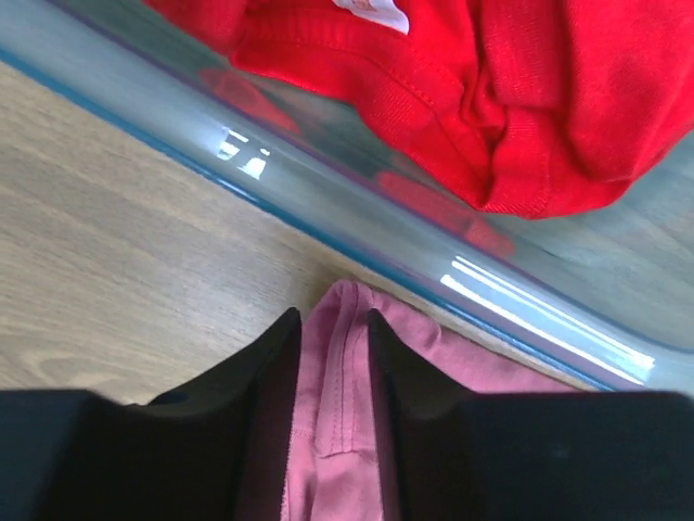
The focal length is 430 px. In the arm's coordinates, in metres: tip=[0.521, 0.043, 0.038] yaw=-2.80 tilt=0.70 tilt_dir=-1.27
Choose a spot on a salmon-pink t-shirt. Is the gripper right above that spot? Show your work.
Salmon-pink t-shirt: at (337, 434)
Where the gripper would land: (332, 310)
Gap right in the image: about 0.002 m
Gap up in the image: about -0.049 m
Image right, in the arm's axes = (cos(yaw), sin(yaw)) = (cos(-2.80), sin(-2.80)) = (-0.942, -0.335)
Image up, in the arm's axes = (-sin(yaw), cos(yaw)) = (0.335, -0.942)
Move = gap right * image right + gap up * image up = 0.002 * (-0.942, -0.335) + (-0.049) * (0.335, -0.942) = (-0.018, 0.045) m
Goal = tip + move = (0.521, 0.043) + (-0.018, 0.045) = (0.503, 0.088) m
Distance to move = sqrt((-0.018)^2 + 0.045^2) = 0.048 m
Lined up (within 0.02 m)? 0.048 >= 0.02, so no
